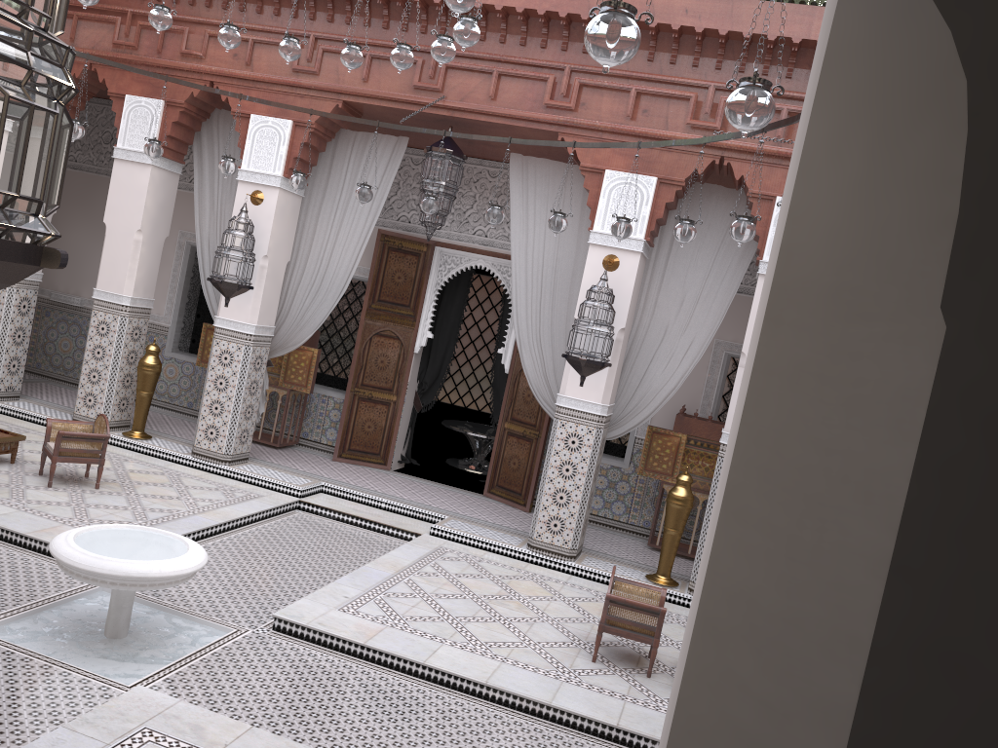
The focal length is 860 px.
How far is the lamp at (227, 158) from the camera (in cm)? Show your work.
Endpoints: (239, 96), (235, 174)
Actual size ≈ 34.4 cm
Size in the image = √((239 - 235)² + (174 - 96)²) = 78 px
Depth = focal length × actual size / size in the image = 860 × 34.4 / 78 = 379.3 cm
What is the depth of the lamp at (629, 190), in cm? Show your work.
Endpoints: (637, 147), (621, 241)
Actual size ≈ 34.6 cm
Size in the image = √((637 - 621)² + (241 - 147)²) = 95 px
Depth = focal length × actual size / size in the image = 860 × 34.6 / 95 = 313.2 cm
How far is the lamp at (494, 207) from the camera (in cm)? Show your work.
Endpoints: (510, 143), (485, 220)
Actual size ≈ 33.0 cm
Size in the image = √((510 - 485)² + (220 - 143)²) = 81 px
Depth = focal length × actual size / size in the image = 860 × 33.0 / 81 = 350.4 cm
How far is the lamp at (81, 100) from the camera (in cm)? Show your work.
Endpoints: (87, 61), (78, 140)
Actual size ≈ 33.5 cm
Size in the image = √((87 - 78)² + (140 - 61)²) = 80 px
Depth = focal length × actual size / size in the image = 860 × 33.5 / 80 = 360.1 cm
